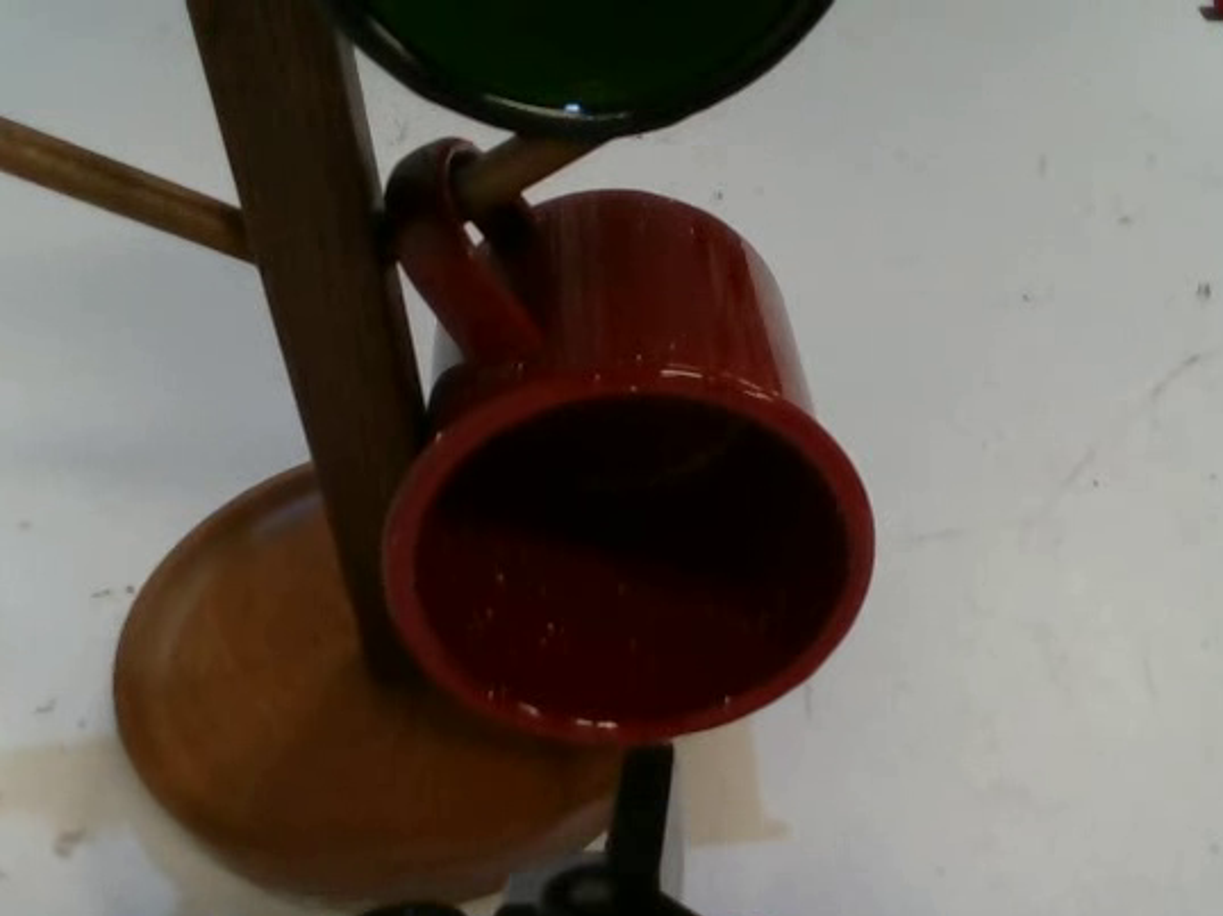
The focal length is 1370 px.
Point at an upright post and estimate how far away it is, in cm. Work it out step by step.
Location: (308, 294)
Edge pixels: (280, 345), (404, 313)
Size in the image = √((404 − 280)² + (345 − 313)²) = 128 px
True size ≈ 2.5 cm
Depth = focal length × true size / size in the image = 1370 × 2.5 / 128 = 26.8 cm
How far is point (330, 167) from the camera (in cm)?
24.7
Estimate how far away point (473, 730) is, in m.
0.34
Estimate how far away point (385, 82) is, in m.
0.61
